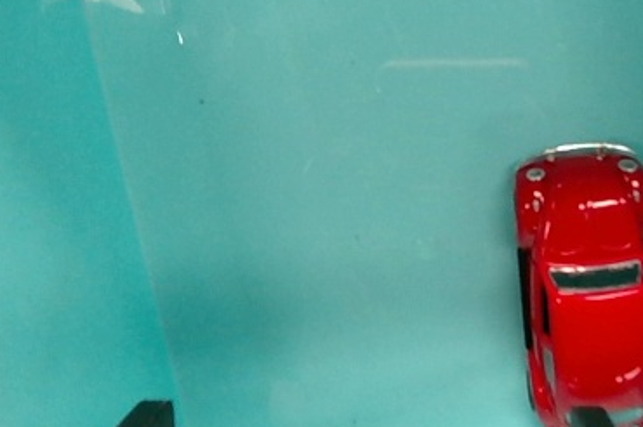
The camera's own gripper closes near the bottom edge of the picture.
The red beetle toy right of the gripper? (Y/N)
Y.

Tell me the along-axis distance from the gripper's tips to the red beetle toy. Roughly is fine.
69 mm more.

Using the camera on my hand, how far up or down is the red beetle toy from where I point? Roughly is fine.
Go 46 mm up.

